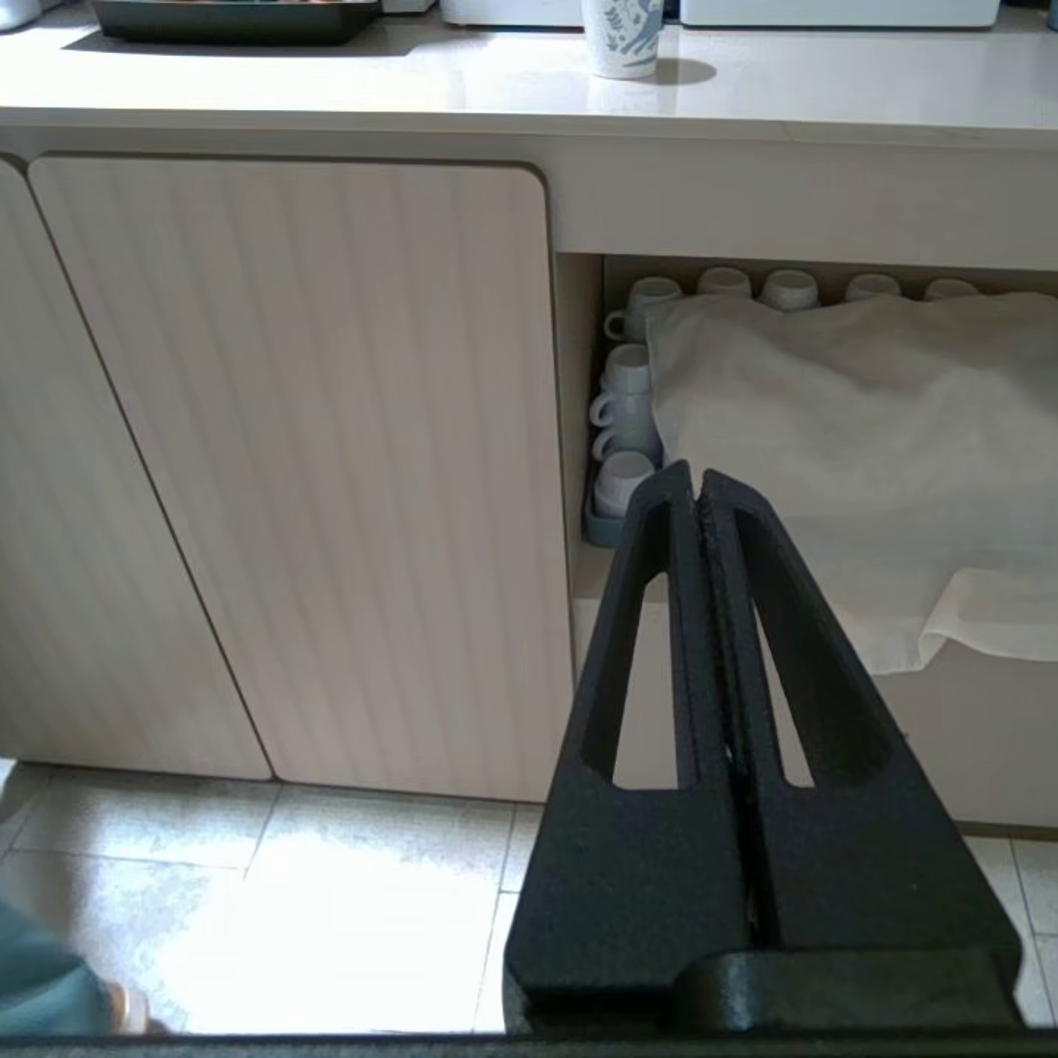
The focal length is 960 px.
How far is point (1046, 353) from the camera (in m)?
0.977
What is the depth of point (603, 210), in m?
0.724
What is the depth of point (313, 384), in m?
0.839
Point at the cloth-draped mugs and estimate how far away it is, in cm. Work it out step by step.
Location: (994, 469)
Opposite edges: (992, 654), (1000, 294)
Size in pixels = √((1000 - 992)² + (654 - 294)²) = 360 px
Physical size ≈ 38.0 cm
Distance from the camera = focal length · physical size / size in pixels = 960 · 38.0 / 360 = 101.3 cm
